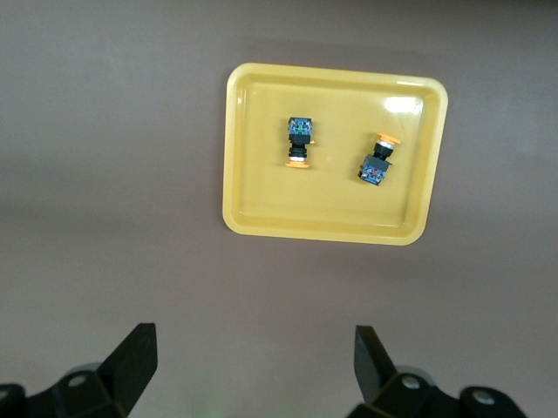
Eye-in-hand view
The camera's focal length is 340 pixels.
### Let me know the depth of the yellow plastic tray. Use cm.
57.2

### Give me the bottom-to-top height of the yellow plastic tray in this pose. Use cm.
2.6

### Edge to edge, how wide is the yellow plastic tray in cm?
33.5

